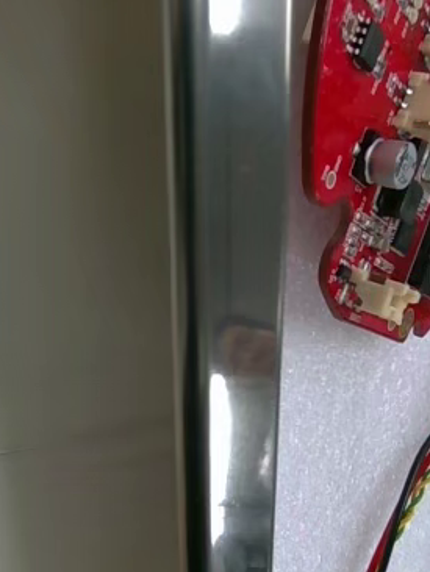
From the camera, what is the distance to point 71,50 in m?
0.12

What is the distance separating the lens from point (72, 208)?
123 mm

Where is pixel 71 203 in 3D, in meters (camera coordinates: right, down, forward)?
(-0.028, -0.016, 0.123)

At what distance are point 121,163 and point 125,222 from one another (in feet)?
0.04

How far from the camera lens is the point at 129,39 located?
120 mm

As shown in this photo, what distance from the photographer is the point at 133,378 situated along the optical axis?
141 mm

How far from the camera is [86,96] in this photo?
0.389 feet

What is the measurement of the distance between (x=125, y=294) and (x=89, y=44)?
49 mm

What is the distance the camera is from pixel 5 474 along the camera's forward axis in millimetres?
132

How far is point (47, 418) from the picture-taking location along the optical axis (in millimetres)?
133

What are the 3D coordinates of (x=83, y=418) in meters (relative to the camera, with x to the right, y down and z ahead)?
(-0.029, 0.030, 0.137)

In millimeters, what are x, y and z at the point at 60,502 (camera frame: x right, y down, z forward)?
(-36, 50, 140)

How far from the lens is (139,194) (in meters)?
0.13

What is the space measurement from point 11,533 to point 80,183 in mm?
80

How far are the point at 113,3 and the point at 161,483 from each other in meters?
0.11

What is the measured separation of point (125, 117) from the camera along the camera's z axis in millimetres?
124

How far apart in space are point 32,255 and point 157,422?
0.169 feet

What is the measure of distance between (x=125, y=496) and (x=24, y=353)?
4.8 centimetres
